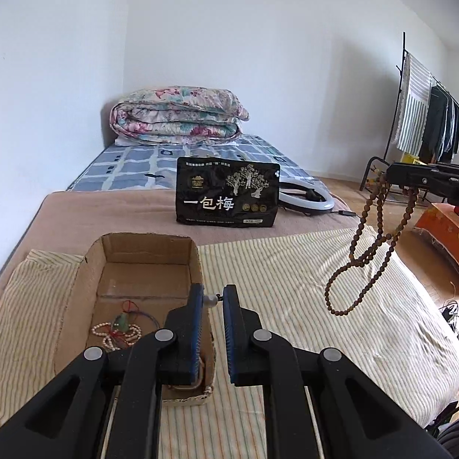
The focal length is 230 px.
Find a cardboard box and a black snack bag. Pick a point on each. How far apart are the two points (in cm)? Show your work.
Cardboard box: pixel (146, 269), depth ≈ 38.4 cm
Black snack bag: pixel (219, 192), depth ≈ 50.4 cm
Offset across the image ≈ 20.0 cm
Depth offset = 50.4 - 38.4 = 12.0 cm
Straight-line distance = sqrt(offset across the image^2 + depth offset^2) = sqrt(20.0^2 + 12.0^2) = 23.3 cm
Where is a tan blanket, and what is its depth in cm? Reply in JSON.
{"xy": [70, 220], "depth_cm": 48.4}
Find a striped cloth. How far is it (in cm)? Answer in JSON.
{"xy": [396, 331], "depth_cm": 29.1}
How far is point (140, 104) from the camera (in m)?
0.981
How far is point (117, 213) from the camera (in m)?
0.534
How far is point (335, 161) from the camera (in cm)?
188.0
